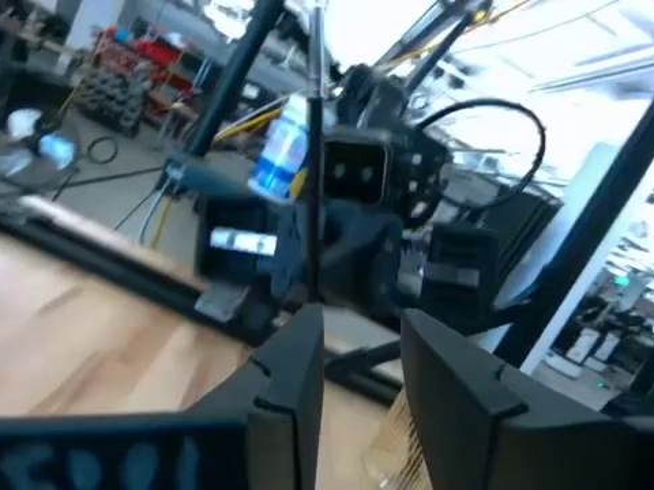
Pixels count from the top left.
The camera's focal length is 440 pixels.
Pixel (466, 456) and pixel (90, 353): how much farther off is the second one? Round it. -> 14 inches.
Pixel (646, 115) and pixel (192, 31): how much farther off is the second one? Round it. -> 156 inches.
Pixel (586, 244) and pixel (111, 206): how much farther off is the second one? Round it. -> 100 inches.
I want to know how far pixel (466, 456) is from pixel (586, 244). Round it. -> 25 inches.
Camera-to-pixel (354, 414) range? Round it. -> 23 inches.
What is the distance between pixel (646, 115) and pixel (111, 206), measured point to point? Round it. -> 128 inches.
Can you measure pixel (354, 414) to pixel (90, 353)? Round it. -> 13 inches.
